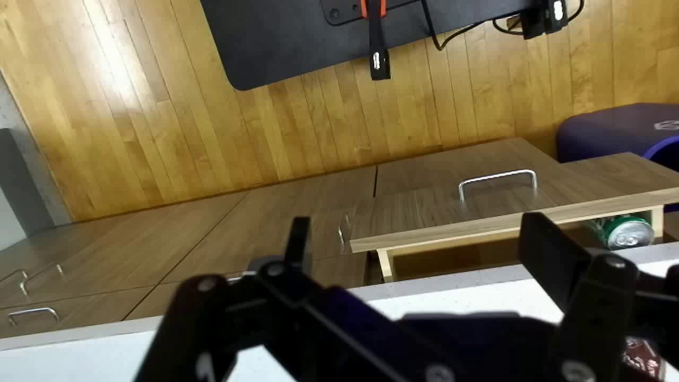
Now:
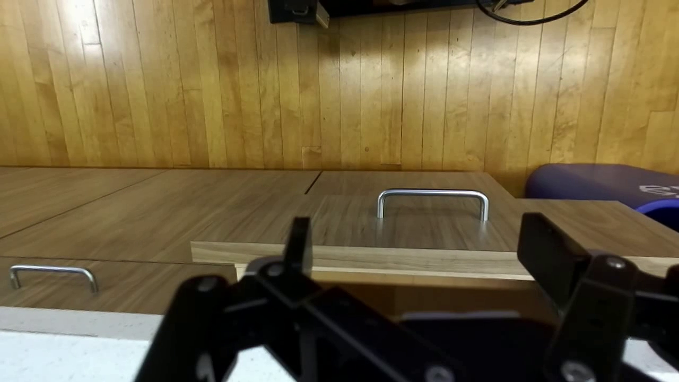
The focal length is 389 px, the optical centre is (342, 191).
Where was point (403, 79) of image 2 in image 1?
[430, 72]
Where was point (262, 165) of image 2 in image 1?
[323, 170]
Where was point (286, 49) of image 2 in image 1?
[324, 69]
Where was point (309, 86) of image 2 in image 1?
[350, 95]
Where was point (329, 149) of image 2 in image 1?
[377, 145]
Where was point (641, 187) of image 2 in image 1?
[655, 125]
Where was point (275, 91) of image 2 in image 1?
[322, 106]
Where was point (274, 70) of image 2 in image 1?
[318, 89]
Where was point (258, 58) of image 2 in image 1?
[302, 81]
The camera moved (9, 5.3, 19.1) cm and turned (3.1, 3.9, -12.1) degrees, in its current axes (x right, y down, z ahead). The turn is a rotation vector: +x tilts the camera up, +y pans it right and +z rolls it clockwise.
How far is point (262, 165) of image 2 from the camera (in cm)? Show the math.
Same point in image 1: (323, 170)
Lens distortion: small
Without the rotation = (323, 170) rotated by (-3.1, -3.9, 12.1) degrees = (299, 185)
Disparity in x = 299 - 262 = 37 px
Pixels from centre = 299 - 342 = -43 px
Depth = (focal length * move right - pixels from centre * move ahead) / disparity = (389 * 9 - (-43) * 19.1) / 37 = (3501 - (-821.3)) / 37 = 4322.3 / 37 = 116.8 cm
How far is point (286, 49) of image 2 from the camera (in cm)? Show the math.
Same point in image 1: (324, 69)
Lens distortion: small
Without the rotation = (324, 69) rotated by (-3.1, -3.9, 12.1) degrees = (322, 87)
Disparity in y = 87 - 49 = 38 px
Pixels from centre = 87 - 191 = -104 px
Depth = (focal length * move down - pixels from centre * move ahead) / disparity = (389 * 5.3 - (-104) * 19.1) / 38 = (2061.7 - (-1986.4)) / 38 = 4048.1 / 38 = 106.5 cm
